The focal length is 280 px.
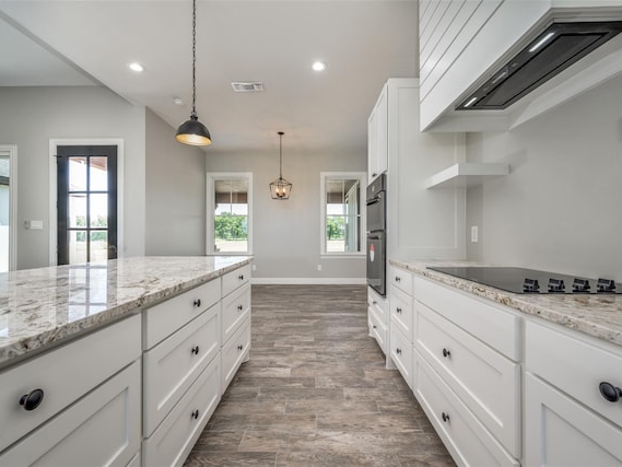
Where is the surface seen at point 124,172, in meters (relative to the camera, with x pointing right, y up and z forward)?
(-2.52, 0.82, 3.72)

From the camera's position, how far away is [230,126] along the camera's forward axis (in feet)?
14.6

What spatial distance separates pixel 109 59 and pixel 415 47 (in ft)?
9.83

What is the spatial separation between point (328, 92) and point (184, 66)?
1611 mm

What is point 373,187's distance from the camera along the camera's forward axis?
2.55 m

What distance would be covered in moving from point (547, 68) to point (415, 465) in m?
1.85

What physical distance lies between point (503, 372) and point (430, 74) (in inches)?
62.4

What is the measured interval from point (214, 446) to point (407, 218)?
6.35ft

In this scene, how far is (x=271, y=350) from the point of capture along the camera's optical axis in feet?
8.24

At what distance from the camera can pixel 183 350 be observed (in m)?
1.15

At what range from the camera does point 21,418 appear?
1.70 feet

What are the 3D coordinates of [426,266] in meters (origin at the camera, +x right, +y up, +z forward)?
(0.72, -0.20, 1.71)

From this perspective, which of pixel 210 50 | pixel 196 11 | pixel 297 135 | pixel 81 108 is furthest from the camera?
pixel 297 135

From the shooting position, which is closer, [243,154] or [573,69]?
[573,69]

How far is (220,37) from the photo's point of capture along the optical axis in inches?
96.0

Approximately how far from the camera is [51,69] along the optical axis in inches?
128

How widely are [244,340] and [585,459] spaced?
6.25 ft

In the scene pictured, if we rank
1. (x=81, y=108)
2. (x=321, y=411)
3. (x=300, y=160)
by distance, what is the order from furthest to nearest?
(x=300, y=160) > (x=81, y=108) > (x=321, y=411)

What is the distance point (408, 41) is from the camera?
2.47 meters

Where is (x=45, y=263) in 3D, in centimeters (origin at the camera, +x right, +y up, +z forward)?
(-354, -39, 368)

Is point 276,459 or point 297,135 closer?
point 276,459

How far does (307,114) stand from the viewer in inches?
157

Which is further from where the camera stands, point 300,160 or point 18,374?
point 300,160
